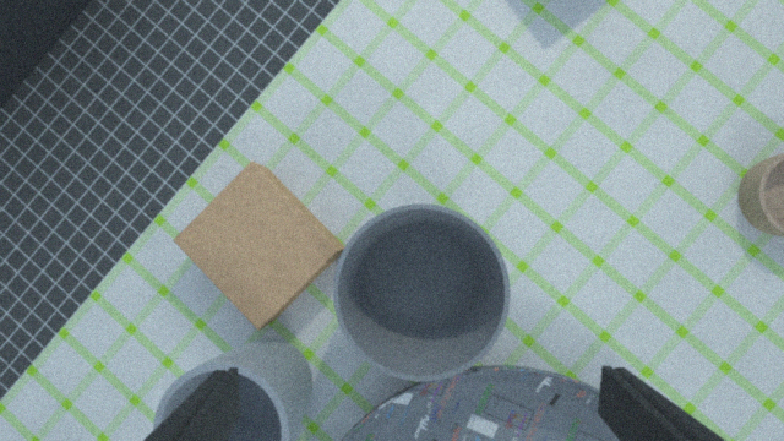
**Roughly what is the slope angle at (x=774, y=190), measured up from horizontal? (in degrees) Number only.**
0

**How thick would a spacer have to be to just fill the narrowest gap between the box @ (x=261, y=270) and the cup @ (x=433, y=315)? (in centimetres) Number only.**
0.9

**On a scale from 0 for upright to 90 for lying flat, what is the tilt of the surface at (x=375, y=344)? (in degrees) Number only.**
4

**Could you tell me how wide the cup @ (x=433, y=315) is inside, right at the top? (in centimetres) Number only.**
7.9

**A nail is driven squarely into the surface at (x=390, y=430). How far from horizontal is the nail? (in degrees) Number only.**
68

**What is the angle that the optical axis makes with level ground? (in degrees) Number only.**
87

